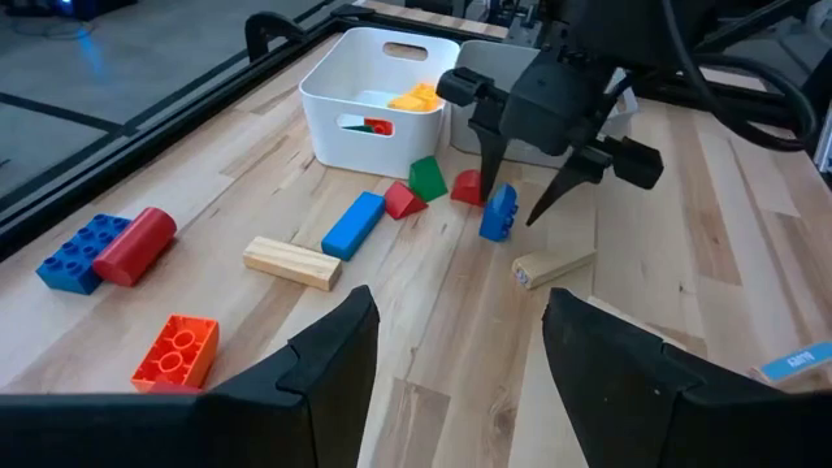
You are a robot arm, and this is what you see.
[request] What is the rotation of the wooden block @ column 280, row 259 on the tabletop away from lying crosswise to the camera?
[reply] 17 degrees.
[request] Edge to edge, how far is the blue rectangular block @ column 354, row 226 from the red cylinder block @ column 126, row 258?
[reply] 0.121 metres.
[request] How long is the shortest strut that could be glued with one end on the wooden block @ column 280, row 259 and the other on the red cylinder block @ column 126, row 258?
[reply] 0.063 metres.
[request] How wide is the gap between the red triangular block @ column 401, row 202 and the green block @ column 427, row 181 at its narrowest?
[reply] 0.013 metres.
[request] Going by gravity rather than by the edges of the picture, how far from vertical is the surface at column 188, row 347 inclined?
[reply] 82 degrees.
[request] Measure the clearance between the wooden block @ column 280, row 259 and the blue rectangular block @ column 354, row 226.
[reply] 0.013 metres.
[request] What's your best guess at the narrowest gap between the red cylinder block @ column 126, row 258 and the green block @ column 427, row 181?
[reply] 0.210 metres.
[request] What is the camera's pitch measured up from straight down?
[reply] 46 degrees.
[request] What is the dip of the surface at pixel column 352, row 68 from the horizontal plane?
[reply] 87 degrees.
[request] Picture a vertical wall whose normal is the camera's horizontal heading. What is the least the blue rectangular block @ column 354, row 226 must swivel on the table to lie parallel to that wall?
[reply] 66 degrees.
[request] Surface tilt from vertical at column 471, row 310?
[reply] 90 degrees.
